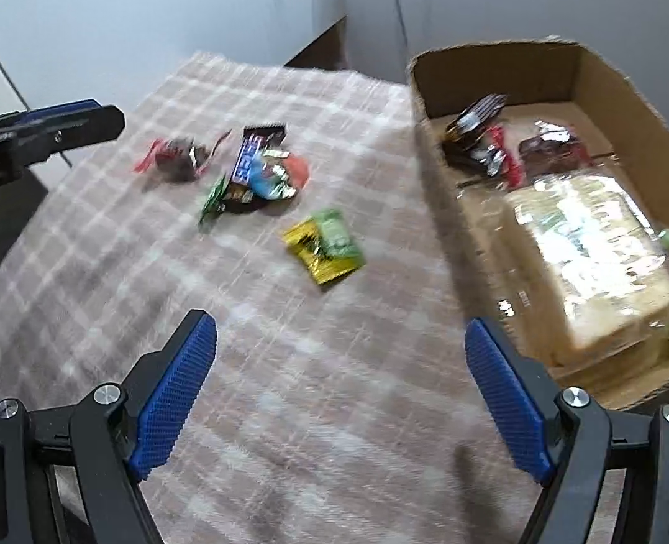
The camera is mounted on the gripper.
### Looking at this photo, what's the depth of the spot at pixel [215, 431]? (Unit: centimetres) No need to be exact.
20 centimetres from the camera.

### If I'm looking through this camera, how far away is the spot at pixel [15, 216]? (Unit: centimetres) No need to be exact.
33 centimetres, roughly.

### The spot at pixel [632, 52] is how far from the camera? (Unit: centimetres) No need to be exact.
The camera is 41 centimetres from the spot at pixel [632, 52].

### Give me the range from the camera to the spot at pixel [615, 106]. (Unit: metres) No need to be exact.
0.22 metres or so.

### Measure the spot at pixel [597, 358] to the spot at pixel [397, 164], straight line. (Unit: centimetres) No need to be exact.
Straight line: 19 centimetres.

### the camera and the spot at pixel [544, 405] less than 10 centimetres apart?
yes

